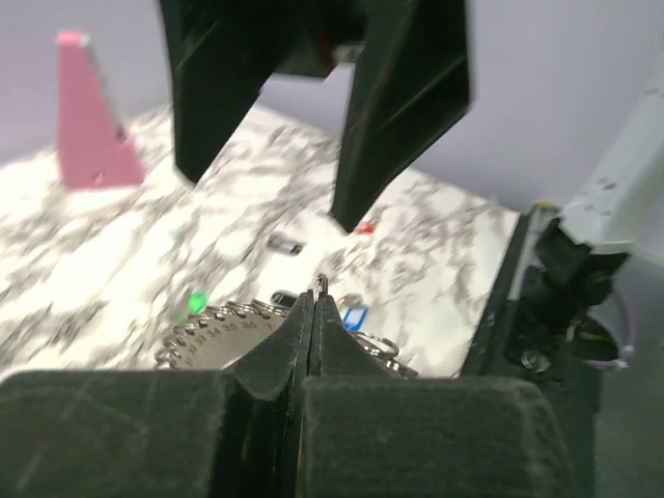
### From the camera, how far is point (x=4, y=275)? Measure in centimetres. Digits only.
45.8

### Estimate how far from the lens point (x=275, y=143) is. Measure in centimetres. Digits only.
78.7

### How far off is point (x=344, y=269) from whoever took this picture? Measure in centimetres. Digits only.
55.9

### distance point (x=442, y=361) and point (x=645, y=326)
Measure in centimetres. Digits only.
33.2

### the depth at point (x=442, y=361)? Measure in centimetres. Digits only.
47.1

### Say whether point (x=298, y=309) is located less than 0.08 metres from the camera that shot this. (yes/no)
No.

